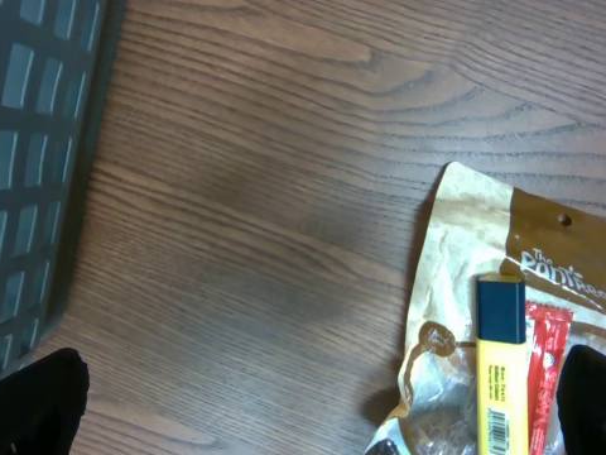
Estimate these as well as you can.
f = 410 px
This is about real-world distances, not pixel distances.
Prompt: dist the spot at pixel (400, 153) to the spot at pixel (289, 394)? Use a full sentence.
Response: The spot at pixel (400, 153) and the spot at pixel (289, 394) sit about 0.179 meters from each other.

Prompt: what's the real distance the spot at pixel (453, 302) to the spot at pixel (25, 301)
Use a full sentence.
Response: A straight line from the spot at pixel (453, 302) to the spot at pixel (25, 301) would be 0.240 meters long.

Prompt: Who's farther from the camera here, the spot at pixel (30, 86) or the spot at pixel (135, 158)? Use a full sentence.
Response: Of the spot at pixel (30, 86) and the spot at pixel (135, 158), the more distant from the viewpoint is the spot at pixel (135, 158).

